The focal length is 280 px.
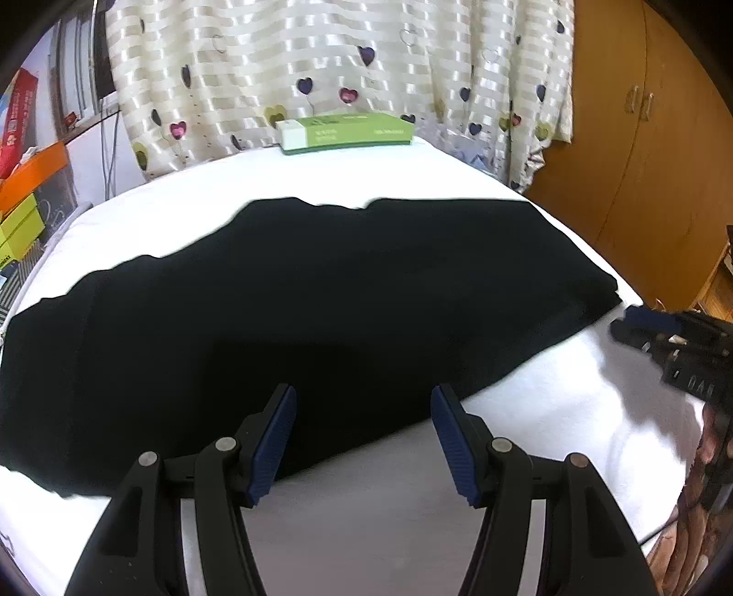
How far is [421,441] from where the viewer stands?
122mm

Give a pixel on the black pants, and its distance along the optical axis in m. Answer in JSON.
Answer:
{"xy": [320, 312], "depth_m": 0.160}

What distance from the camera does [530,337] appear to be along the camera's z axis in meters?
0.153

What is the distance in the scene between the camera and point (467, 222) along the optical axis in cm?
23.4

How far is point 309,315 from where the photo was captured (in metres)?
0.159

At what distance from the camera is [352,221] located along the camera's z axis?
0.724 ft

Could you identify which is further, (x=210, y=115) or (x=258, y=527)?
(x=210, y=115)

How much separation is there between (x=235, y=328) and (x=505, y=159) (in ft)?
3.253

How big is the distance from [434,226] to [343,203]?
0.102 meters

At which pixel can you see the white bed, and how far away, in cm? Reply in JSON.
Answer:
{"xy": [412, 513], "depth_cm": 9.9}

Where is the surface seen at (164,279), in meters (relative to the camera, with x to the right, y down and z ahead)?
(-0.152, -0.028, 0.178)

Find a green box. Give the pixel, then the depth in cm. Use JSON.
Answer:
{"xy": [347, 132], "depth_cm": 40.3}

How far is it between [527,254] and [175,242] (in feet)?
1.083

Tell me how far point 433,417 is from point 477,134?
0.888 metres

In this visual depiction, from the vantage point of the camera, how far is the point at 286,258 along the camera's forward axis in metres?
0.189

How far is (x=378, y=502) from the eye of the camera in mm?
103

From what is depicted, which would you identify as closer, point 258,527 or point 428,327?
point 258,527

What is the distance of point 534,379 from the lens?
14.1cm

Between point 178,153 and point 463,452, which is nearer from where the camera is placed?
point 463,452

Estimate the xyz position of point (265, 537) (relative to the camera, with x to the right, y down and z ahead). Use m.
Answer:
(-0.041, 0.095, 0.089)
